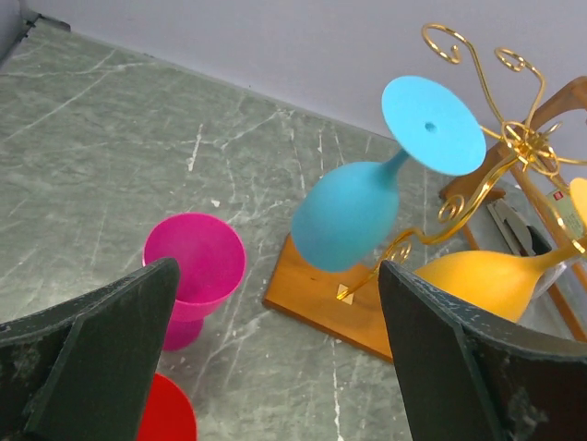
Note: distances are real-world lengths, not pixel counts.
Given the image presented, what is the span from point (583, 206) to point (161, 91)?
594 mm

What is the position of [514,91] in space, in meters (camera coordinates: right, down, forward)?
(0.435, -0.254, 0.706)

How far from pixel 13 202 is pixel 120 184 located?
11.9cm

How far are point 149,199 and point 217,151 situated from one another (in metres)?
0.145

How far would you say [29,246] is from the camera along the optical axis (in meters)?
0.398

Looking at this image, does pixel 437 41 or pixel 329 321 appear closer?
pixel 329 321

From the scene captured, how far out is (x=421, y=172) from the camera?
2.556 feet

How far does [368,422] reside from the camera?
444 mm

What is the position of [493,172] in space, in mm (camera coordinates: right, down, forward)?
(172, -41, 309)

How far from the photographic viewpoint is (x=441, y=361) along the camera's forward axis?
8.9 centimetres

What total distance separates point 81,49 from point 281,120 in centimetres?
35.1

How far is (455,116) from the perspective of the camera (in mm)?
233

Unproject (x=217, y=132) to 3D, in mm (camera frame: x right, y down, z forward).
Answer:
(-127, -146, 602)

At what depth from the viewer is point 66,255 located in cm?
40.8

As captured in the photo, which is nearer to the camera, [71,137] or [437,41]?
[71,137]

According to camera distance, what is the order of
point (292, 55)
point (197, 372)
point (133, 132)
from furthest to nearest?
point (292, 55) > point (133, 132) > point (197, 372)

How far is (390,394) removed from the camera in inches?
18.72

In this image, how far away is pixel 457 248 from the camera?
0.691 meters

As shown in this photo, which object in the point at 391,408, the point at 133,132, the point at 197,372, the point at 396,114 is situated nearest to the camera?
the point at 396,114

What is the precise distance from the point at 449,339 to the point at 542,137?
25.9cm

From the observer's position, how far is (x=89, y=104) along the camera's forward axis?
1.741ft

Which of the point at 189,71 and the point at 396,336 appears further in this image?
the point at 189,71

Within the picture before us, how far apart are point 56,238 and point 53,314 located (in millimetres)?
394
